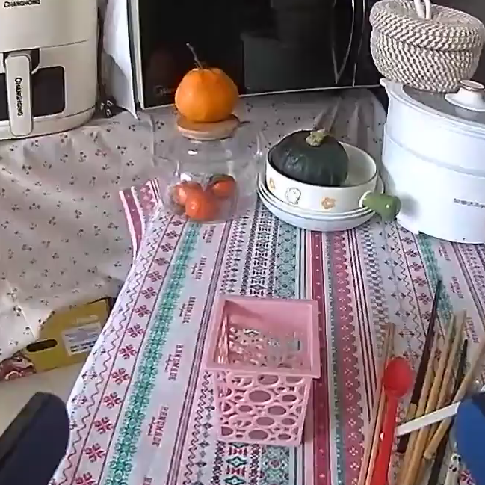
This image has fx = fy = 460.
If you wanted to hide one of these under the other, which would go on top, the white electric pot at pixel (456, 155) or the green squash?
Options: the green squash | the white electric pot

the white electric pot

For a narrow frame that holds only half the photo, left or right, which half should go in so the white electric pot at pixel (456, 155) is excluded?
Options: left | right

left

